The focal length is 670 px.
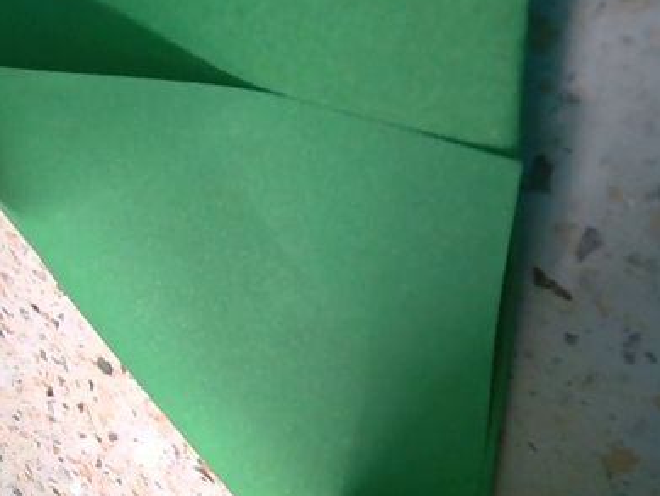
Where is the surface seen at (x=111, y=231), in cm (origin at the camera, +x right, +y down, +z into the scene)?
(-2.9, -0.2, 9.0)

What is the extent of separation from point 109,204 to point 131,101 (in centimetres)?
1.6

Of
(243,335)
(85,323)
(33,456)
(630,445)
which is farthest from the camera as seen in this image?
(33,456)

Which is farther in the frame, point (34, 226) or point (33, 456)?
point (33, 456)

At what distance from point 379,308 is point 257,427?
0.031m

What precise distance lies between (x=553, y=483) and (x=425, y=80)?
0.043m

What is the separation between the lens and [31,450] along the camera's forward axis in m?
0.141

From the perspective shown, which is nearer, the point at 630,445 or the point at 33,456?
the point at 630,445

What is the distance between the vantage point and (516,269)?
2.42 inches

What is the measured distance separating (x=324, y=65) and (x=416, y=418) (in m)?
0.038

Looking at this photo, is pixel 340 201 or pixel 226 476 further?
pixel 226 476

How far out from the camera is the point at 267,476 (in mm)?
93

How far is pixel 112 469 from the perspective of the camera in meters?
0.123

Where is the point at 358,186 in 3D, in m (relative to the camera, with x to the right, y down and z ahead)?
(0.003, -0.006, 0.065)

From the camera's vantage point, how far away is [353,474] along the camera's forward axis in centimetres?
8.2

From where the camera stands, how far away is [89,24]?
0.259ft

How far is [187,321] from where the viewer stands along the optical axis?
0.291 feet

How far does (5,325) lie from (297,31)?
9.1 centimetres

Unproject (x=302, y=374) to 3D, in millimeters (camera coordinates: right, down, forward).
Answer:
(-3, 15, 80)

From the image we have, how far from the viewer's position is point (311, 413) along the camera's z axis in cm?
8.2

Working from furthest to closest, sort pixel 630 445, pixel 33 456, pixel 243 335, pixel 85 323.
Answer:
1. pixel 33 456
2. pixel 85 323
3. pixel 243 335
4. pixel 630 445

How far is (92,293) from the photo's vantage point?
0.329 ft

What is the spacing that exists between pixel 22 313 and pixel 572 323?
0.097 m
